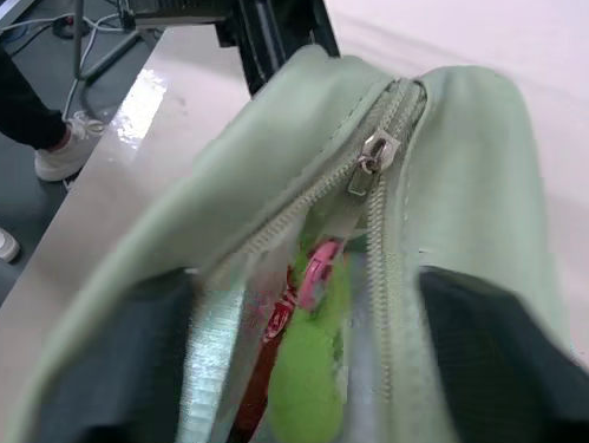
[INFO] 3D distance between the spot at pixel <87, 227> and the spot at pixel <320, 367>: 176 mm
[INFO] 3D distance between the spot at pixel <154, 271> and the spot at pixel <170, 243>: 6 mm
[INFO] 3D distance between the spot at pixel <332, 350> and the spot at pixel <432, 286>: 53 mm
